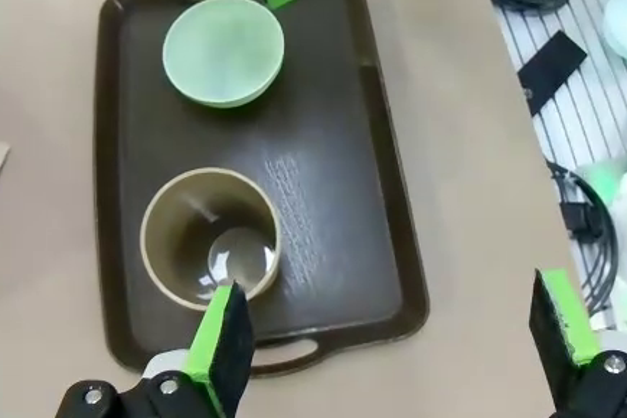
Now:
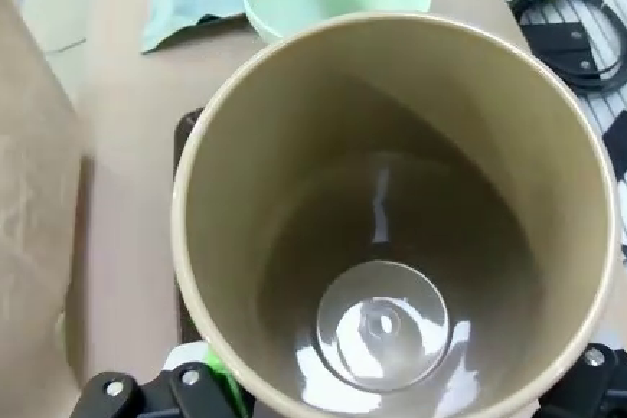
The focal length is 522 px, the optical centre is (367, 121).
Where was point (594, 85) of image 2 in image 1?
[532, 2]
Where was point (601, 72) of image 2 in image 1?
out of view
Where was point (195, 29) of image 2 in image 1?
out of view
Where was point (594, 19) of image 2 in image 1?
out of view
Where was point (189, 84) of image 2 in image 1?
out of view
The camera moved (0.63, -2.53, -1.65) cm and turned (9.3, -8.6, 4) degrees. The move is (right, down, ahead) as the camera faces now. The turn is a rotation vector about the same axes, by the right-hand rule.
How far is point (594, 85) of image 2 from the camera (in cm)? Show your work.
Same point in image 1: (532, 2)
Lens distortion: too large to triangulate
Estimated depth ≈ 75.1 cm
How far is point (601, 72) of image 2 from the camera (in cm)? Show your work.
Same point in image 1: out of view, so can't triangulate
Estimated depth ≈ 76.6 cm
